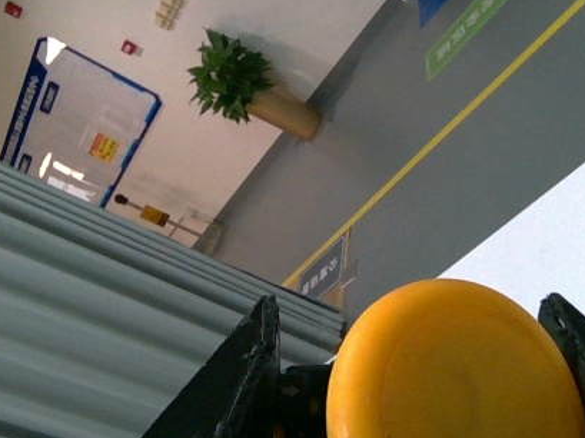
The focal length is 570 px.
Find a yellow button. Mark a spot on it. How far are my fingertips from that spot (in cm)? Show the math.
Where the fingertips would meet: at (396, 313), depth: about 10.0 cm
Yellow button: at (456, 418), depth: about 7.6 cm
Ahead = object depth - fingertip depth = 7.6 - 10.0 = -2.4 cm
Right of the fingertips: about 0.6 cm
Down from the fingertips: about 0.9 cm
Straight-line distance = sqrt(ahead^2 + right^2 + down^2) = sqrt((-2.4)^2 + 0.6^2 + 0.9^2) = 2.6 cm
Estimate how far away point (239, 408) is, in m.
0.072
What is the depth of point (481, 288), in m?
0.089
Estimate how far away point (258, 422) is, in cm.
8.0
